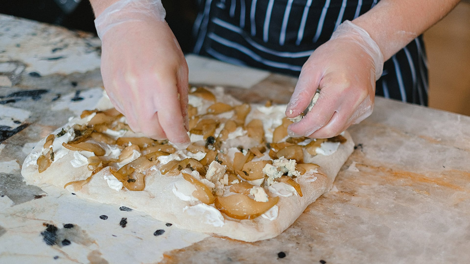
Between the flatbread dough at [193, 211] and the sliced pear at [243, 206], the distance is 4.8 centimetres.
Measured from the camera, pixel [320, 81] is 53.5 centimetres away.
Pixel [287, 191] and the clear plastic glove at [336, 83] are 11.8 centimetres apart.
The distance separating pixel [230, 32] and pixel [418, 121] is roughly 29.4 centimetres.
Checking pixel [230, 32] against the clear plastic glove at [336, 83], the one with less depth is the clear plastic glove at [336, 83].
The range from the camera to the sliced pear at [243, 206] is 49.7 centimetres.
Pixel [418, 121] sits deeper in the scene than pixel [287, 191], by 16.0 centimetres.
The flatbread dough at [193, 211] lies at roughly 49.6 centimetres from the camera.
